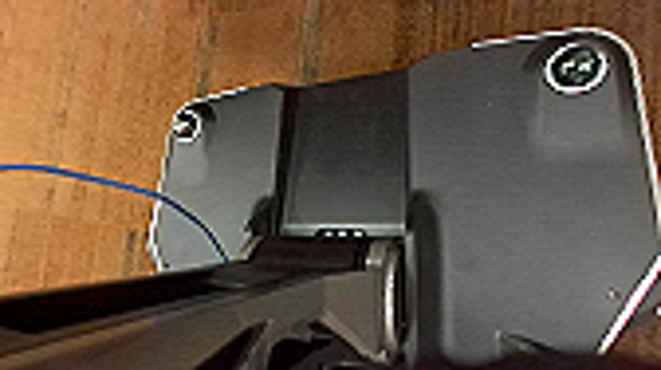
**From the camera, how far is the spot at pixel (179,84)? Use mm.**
About 985 mm

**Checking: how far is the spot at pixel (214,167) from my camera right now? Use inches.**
About 21.6 in

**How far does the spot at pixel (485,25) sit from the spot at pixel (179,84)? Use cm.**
About 77.8 cm

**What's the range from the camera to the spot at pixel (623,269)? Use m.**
About 0.333 m

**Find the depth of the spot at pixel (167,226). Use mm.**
About 567 mm

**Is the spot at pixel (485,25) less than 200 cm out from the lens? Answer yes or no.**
Yes

